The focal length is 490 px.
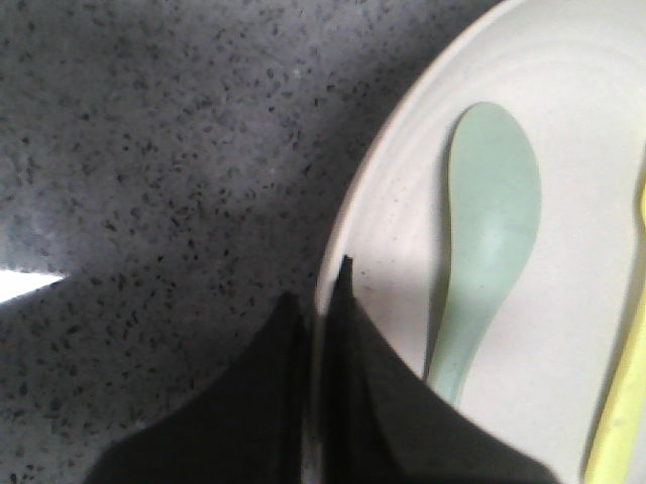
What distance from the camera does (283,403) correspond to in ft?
0.24

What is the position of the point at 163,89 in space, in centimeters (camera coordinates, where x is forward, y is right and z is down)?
(14.0, -4.5, -3.7)

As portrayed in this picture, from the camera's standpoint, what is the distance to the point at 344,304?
0.11 metres

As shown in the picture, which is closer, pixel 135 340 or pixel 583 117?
pixel 135 340

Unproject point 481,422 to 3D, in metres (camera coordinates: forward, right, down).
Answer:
(0.178, 0.056, 0.073)

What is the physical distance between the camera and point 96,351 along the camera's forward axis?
0.14m

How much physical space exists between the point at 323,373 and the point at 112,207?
7.4 centimetres

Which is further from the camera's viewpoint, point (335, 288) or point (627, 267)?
point (627, 267)

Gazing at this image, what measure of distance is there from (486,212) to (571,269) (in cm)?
5.1

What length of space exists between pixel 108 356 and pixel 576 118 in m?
0.17

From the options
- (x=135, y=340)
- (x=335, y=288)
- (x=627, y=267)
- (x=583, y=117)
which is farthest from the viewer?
(x=627, y=267)

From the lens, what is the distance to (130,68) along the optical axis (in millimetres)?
137

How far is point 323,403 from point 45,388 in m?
0.08

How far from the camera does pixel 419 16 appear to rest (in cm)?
16.8

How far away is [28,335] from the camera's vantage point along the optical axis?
0.13m

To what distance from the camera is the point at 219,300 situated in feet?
0.49

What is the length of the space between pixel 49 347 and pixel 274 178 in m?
0.08

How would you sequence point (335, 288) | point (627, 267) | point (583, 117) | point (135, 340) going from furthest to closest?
point (627, 267)
point (583, 117)
point (135, 340)
point (335, 288)

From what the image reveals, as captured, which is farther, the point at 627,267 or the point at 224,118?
the point at 627,267

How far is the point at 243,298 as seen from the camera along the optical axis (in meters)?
0.15

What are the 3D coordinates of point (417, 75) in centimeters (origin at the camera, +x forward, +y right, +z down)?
(16.9, 3.2, -4.9)

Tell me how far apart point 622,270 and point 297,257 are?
13.7cm

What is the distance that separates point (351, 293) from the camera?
11.3cm
